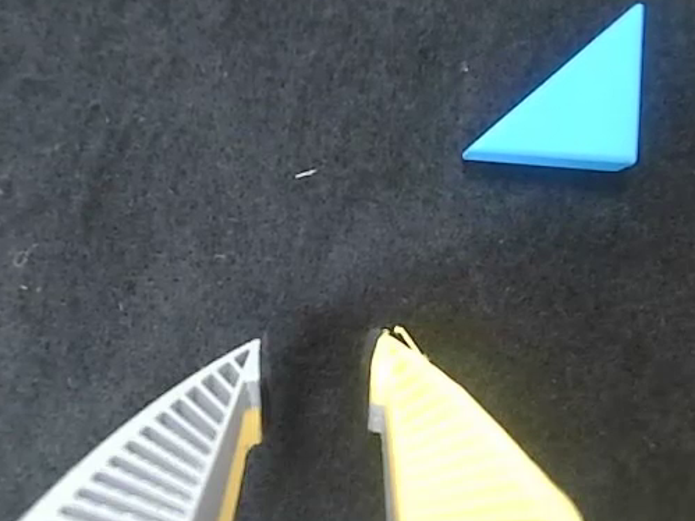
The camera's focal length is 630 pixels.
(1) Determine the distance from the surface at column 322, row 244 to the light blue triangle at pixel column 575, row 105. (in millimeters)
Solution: 58 mm
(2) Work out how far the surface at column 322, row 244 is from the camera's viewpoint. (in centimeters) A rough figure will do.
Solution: 13 cm
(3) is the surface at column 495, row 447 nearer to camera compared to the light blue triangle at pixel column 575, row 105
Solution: yes
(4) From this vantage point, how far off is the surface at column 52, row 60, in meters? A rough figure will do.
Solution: 0.13 m
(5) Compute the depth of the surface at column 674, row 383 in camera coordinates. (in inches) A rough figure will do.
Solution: 6 in
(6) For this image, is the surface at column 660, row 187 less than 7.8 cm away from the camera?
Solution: no
